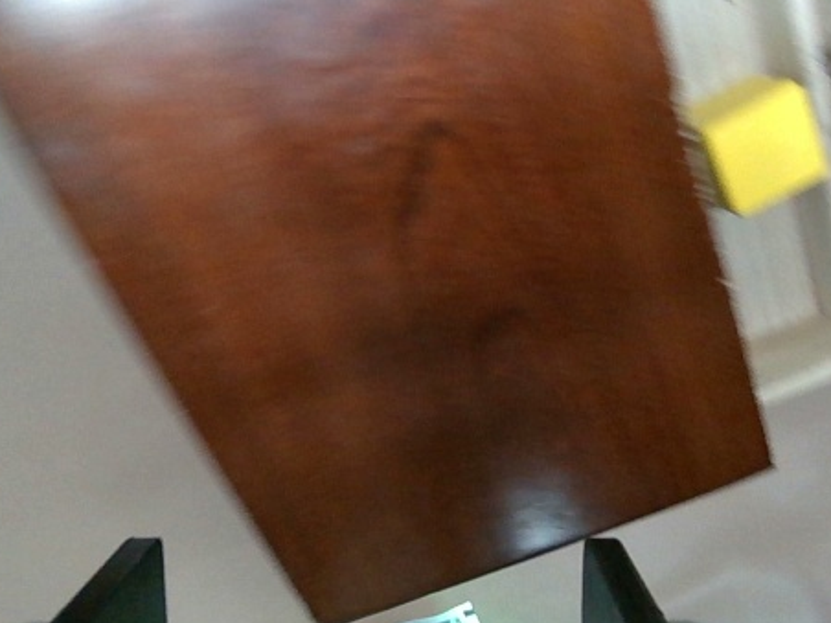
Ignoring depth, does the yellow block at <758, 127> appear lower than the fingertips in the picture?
Nope

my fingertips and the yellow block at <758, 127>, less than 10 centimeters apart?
Nope

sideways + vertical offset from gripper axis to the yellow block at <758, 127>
18.0 centimeters to the right / 12.5 centimeters up

